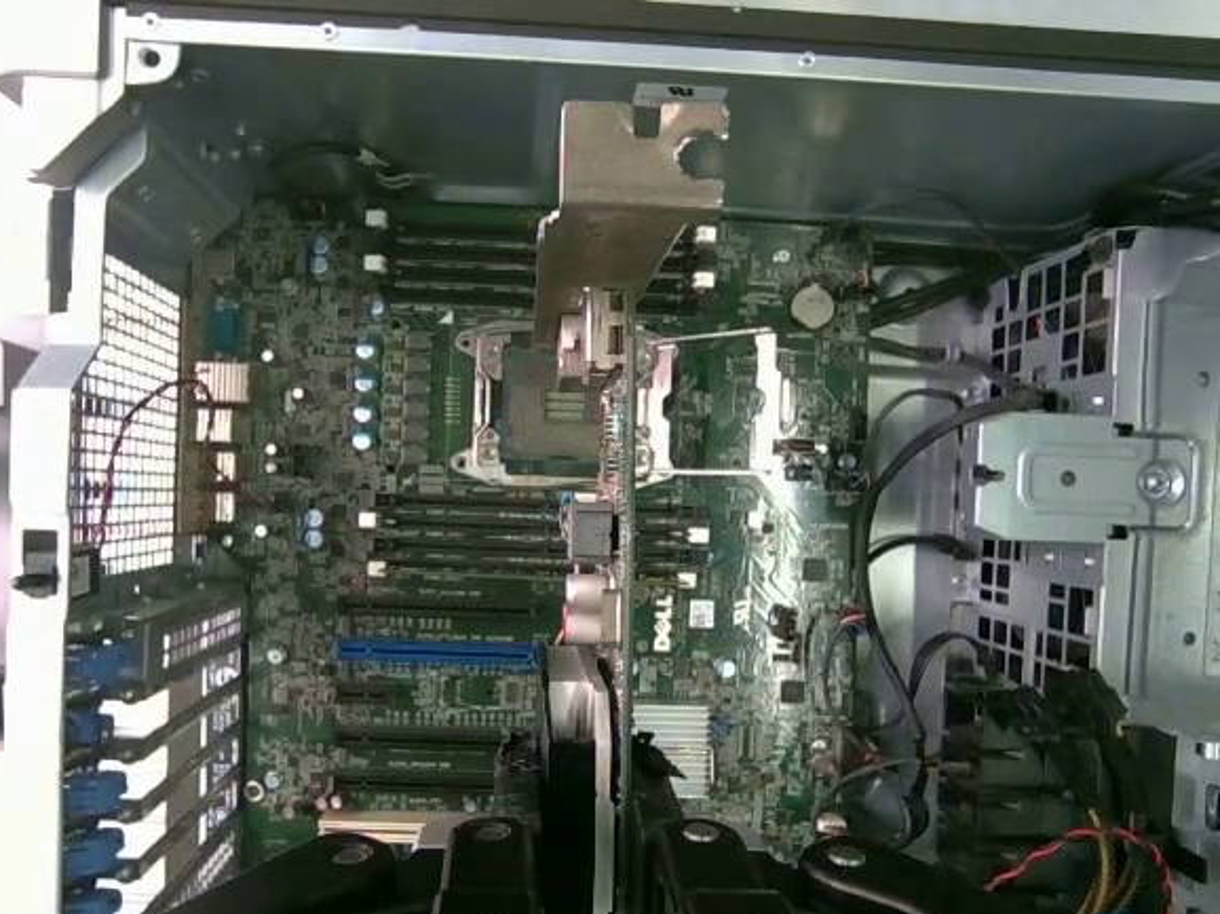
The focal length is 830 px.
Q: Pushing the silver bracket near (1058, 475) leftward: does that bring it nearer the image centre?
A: yes
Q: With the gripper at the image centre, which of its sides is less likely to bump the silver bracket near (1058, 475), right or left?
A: left
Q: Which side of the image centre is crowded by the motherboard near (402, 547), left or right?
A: left
